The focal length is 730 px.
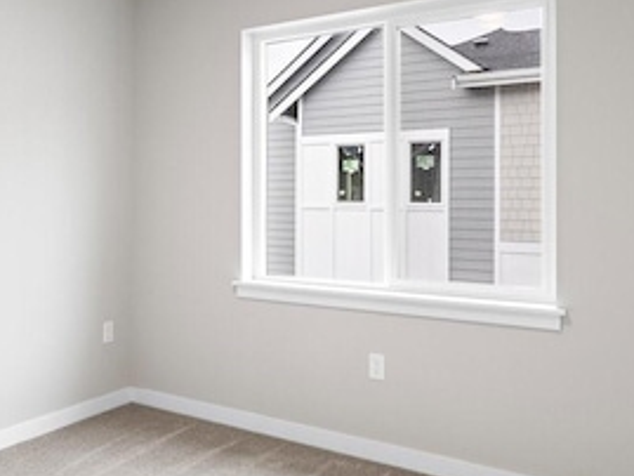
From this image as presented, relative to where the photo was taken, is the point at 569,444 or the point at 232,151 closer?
the point at 569,444

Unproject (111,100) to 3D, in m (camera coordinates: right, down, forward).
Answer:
(-1.20, -0.81, 4.07)

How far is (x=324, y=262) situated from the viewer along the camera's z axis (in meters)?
3.95

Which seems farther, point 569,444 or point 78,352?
point 78,352

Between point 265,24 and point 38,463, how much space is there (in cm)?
245

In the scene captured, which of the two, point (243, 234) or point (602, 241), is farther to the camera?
point (243, 234)

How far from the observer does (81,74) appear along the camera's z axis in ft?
12.6

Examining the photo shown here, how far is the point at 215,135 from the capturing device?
3962mm

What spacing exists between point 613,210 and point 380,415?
138 centimetres

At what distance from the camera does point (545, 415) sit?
3171mm

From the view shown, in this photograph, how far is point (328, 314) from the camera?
3.68 metres

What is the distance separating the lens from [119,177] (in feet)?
13.6

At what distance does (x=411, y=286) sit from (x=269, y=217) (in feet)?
3.01

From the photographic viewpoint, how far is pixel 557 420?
10.3ft

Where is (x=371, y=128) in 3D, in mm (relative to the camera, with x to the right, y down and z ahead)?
(259, -570, 3780)

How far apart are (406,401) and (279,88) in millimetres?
1768

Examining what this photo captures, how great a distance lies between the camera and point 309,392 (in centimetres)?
374

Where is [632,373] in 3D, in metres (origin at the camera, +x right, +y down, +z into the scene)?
(1.17, 0.51, 3.00)

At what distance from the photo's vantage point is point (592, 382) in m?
3.07

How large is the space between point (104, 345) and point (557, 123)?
2658mm

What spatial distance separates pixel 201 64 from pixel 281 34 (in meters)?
0.49
